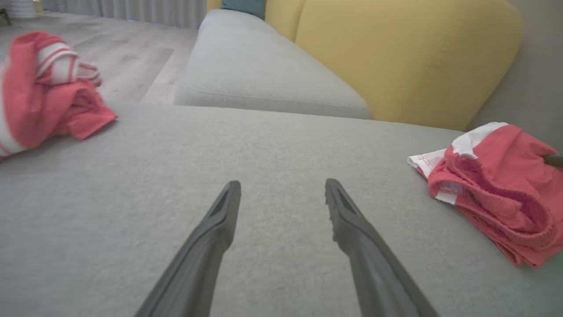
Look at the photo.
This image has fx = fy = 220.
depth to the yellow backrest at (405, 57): 58 centimeters.
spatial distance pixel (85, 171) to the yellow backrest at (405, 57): 72 centimeters.
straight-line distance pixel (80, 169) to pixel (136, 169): 5 centimeters.
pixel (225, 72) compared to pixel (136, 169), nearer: Pixel (136, 169).
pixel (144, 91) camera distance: 118 centimeters.
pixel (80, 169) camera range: 19 centimeters.
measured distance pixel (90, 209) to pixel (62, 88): 15 centimeters.
